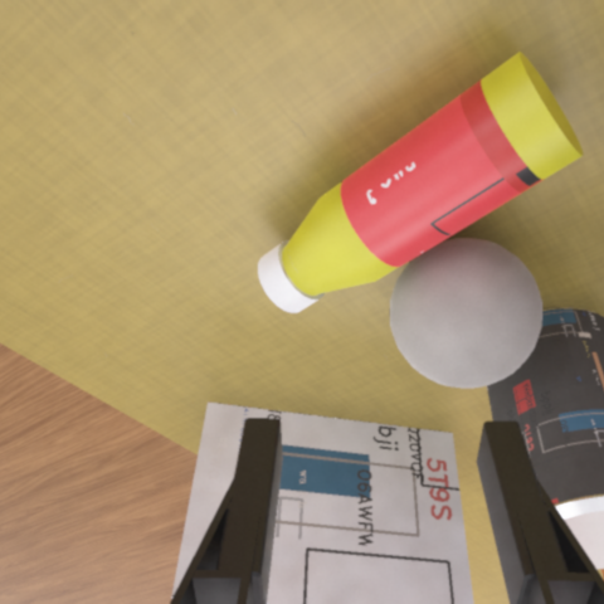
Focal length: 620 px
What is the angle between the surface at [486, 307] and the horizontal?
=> about 50 degrees
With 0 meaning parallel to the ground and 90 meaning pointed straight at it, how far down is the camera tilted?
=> about 43 degrees
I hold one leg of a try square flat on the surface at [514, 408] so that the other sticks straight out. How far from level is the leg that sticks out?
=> about 0 degrees
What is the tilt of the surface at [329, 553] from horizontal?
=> about 90 degrees
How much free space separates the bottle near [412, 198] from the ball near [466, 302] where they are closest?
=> about 0.006 m
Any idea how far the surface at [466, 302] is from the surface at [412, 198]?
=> about 0.049 m
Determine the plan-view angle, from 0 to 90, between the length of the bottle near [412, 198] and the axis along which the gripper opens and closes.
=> about 43 degrees
